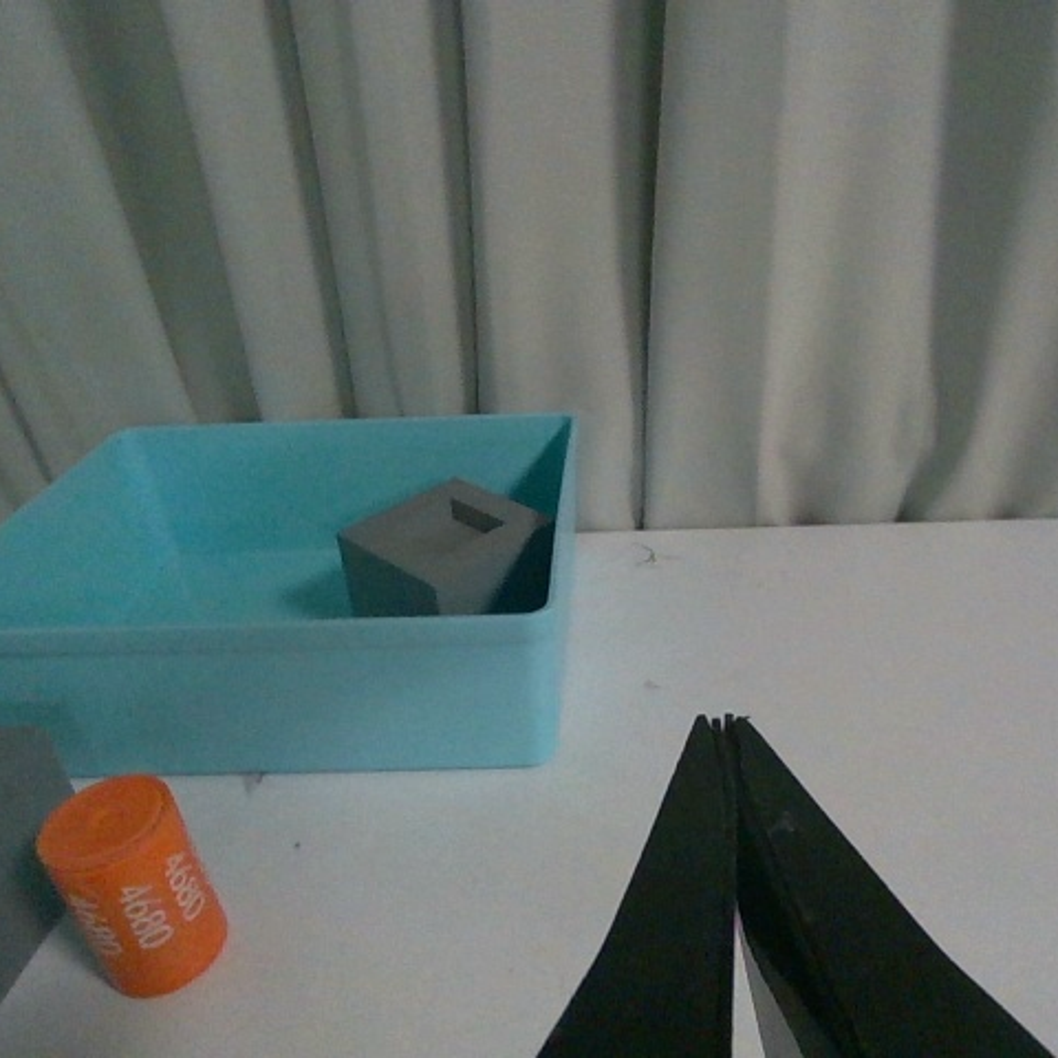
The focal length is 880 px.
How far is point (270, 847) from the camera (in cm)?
41.6
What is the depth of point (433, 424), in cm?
58.8
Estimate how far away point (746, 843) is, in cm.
7.8
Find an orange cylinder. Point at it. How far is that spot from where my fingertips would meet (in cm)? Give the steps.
Where the fingertips would meet: at (684, 736), depth ≈ 10.0 cm
Orange cylinder: at (128, 889), depth ≈ 31.9 cm
Ahead = object depth − fingertip depth = 31.9 − 10.0 = 21.9 cm
Right of the fingertips ≈ -18.7 cm
Down from the fingertips ≈ 10.6 cm
Total distance = √(ahead² + right² + down²) = √(21.9² + (-18.7)² + 10.6²) = 30.7 cm
